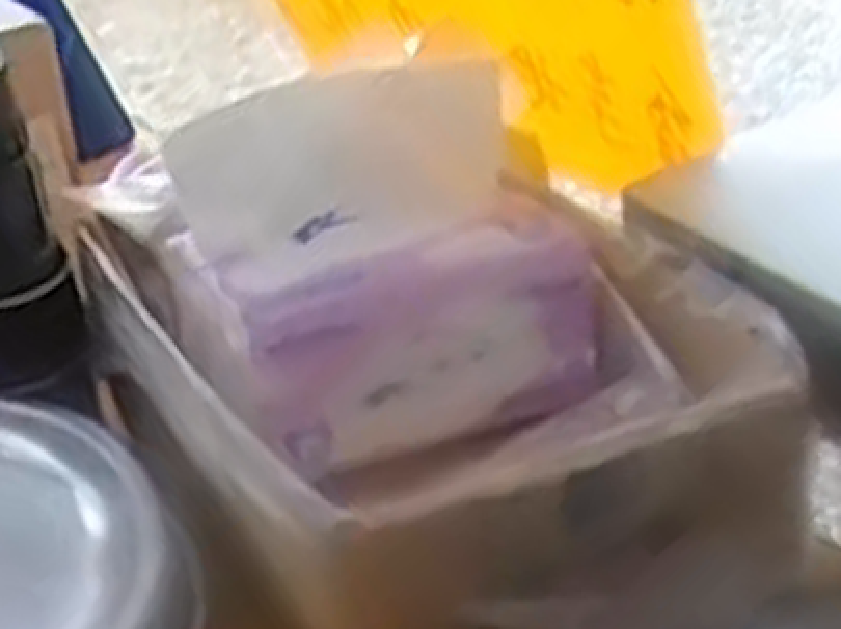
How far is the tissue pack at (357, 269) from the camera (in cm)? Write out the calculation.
Opposite edges: (183, 343), (576, 235)
Real size: about 13.0 cm
Size in pixels = sqrt((576 - 183)^2 + (343 - 235)^2) = 408 px
Focal length: about 1660 px
Depth = focal length * real size / size in pixels = 1660 * 13.0 / 408 = 52.9 cm
